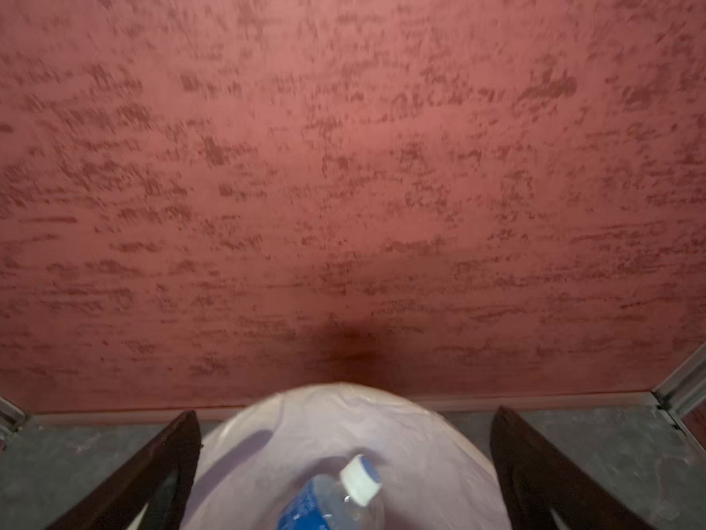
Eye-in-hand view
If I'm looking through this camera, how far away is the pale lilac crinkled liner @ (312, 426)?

Maybe 26.3 centimetres.

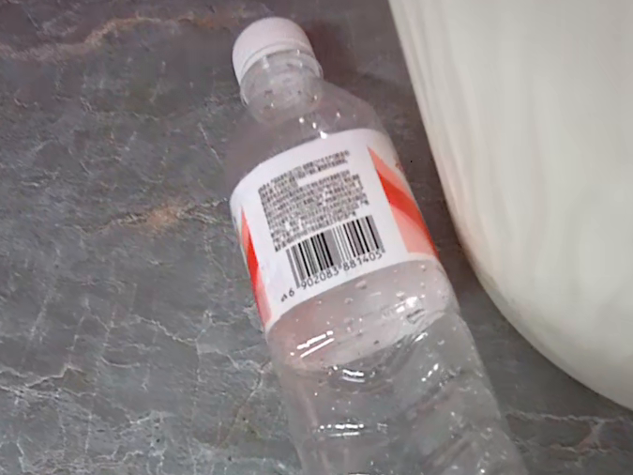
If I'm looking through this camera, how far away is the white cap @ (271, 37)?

Maybe 25.4 centimetres.

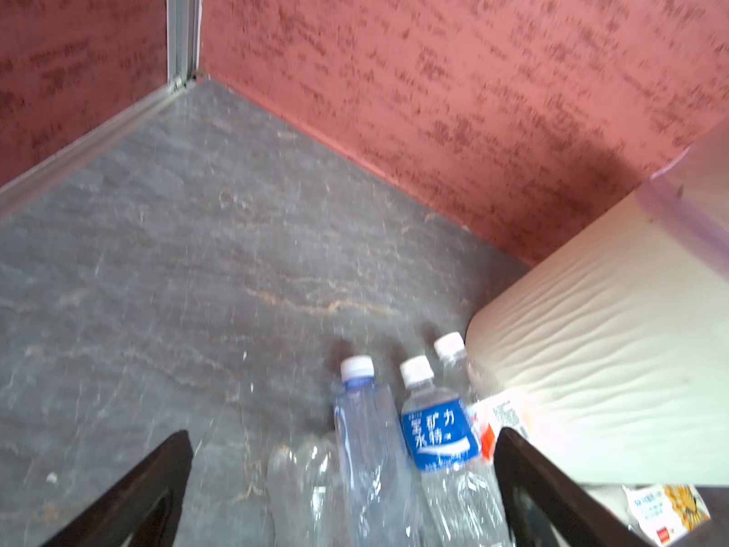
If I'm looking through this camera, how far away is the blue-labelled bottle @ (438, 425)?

Maybe 28.1 centimetres.

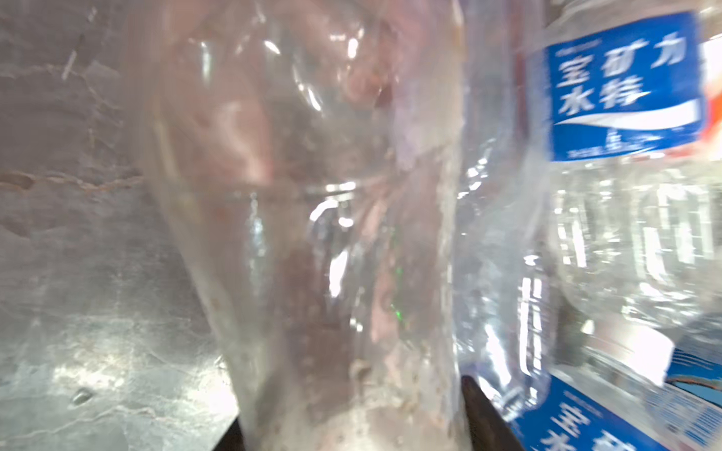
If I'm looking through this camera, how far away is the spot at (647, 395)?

Maybe 16.1 centimetres.

